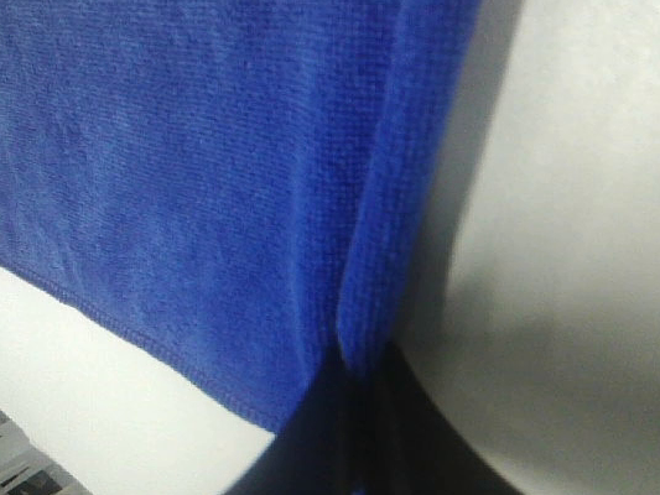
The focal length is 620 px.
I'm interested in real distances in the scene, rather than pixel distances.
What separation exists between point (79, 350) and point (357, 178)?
14.5 centimetres

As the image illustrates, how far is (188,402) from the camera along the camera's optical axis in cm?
17.2

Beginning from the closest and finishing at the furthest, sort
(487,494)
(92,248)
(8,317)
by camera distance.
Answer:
1. (487,494)
2. (92,248)
3. (8,317)

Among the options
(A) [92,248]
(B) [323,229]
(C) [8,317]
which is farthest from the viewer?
(C) [8,317]

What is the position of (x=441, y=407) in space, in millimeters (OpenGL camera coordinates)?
(19, -27, -105)

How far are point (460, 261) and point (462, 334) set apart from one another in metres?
0.013

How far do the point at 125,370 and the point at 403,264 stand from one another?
12.3 cm

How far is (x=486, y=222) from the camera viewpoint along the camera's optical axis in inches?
3.33

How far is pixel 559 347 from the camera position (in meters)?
0.084

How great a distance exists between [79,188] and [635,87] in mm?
130

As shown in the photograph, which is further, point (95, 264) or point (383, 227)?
point (95, 264)

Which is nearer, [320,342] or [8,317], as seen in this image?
[320,342]

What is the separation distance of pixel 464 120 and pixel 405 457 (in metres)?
0.044

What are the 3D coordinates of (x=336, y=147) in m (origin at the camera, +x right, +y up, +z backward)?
(0.001, 0.015, -0.095)

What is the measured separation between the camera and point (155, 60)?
11.8cm

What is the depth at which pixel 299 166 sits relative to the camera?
102mm

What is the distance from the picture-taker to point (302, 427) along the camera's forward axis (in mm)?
88

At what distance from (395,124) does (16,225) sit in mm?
144

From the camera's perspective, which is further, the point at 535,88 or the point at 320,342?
the point at 320,342

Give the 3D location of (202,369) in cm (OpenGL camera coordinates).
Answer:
(-3.0, -2.9, -15.1)

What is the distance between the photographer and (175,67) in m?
0.115

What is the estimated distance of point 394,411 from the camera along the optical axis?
0.300ft

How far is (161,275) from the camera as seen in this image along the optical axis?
147 millimetres
